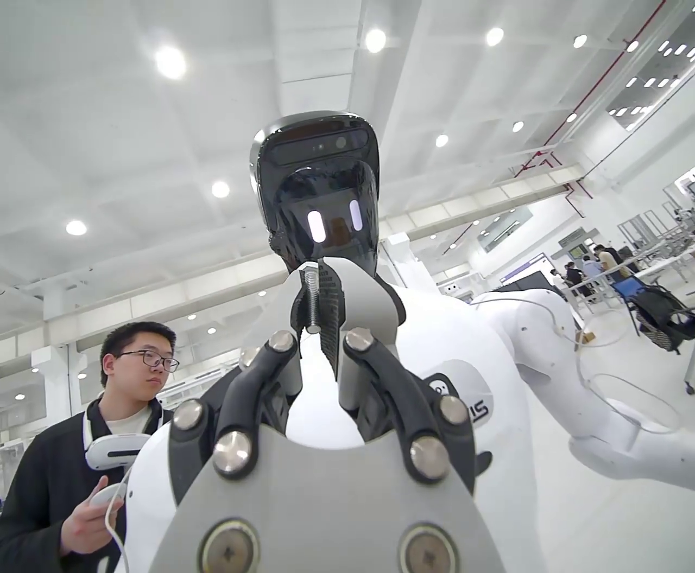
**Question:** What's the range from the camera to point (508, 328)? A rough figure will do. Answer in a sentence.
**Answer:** I'd estimate 0.4 meters.

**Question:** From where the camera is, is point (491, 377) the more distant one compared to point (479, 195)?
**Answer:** No.

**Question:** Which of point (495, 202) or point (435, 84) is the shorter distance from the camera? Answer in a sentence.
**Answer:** Point (435, 84) is closest.

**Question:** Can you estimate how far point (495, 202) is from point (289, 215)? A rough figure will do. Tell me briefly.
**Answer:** Around 7.4 meters.

